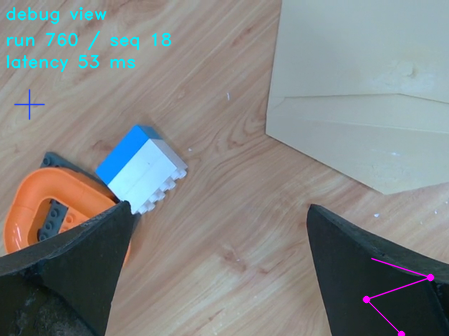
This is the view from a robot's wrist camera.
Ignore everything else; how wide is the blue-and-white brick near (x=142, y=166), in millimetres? 69
